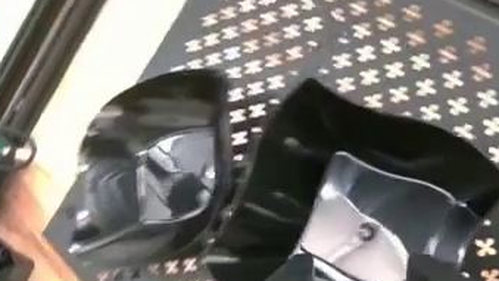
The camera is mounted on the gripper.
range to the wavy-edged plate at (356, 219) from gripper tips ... 60 millimeters
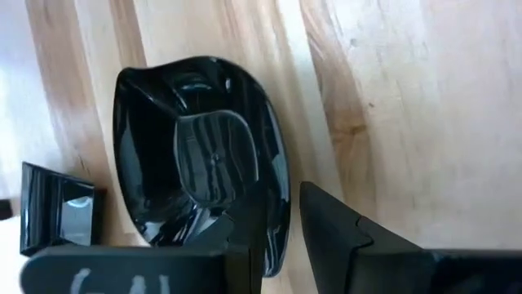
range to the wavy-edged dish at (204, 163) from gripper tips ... 47 millimeters
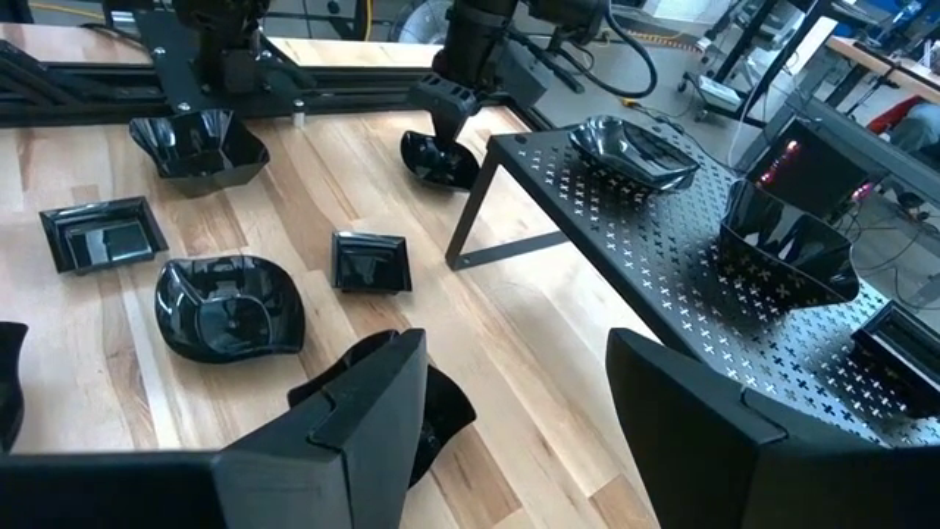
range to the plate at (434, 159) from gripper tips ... 420 millimeters
